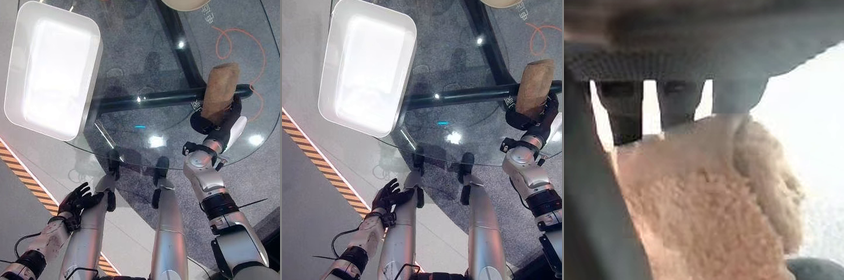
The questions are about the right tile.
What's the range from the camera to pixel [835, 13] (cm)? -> 6.2
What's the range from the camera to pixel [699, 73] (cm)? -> 7.6
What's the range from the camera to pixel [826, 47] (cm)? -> 7.0
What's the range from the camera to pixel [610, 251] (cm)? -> 7.3
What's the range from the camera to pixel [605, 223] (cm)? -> 7.2
